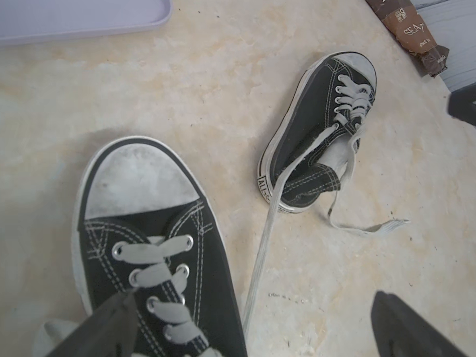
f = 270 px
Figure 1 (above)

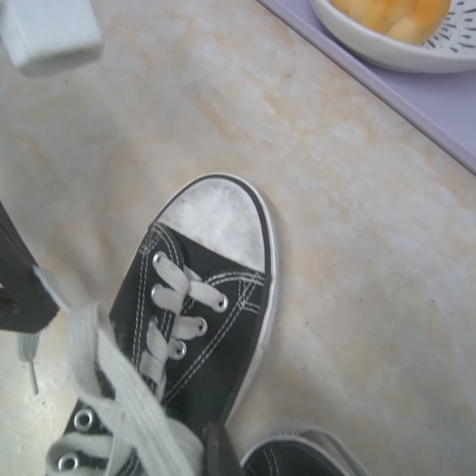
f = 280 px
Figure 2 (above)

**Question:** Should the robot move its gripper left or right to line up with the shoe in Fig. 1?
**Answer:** Left.

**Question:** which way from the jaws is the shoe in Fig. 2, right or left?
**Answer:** Left.

